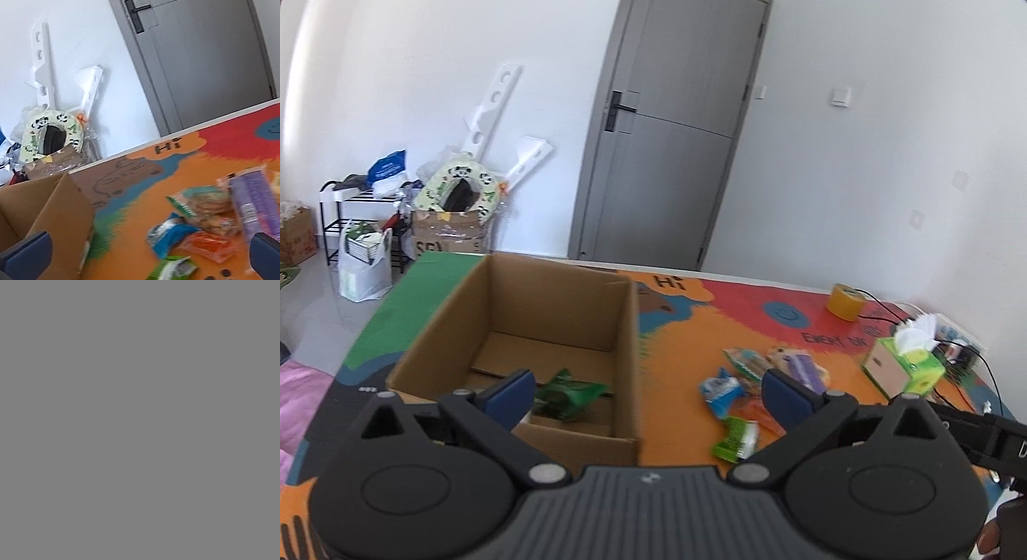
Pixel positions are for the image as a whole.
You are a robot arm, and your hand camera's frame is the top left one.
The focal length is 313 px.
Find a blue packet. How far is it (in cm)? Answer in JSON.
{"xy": [167, 233], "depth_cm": 33.5}
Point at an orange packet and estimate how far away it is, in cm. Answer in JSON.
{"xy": [209, 246], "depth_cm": 30.1}
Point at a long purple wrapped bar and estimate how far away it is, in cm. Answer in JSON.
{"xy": [259, 208], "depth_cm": 30.1}
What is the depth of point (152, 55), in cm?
186.0
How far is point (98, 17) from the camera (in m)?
1.745
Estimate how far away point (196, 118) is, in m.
2.039
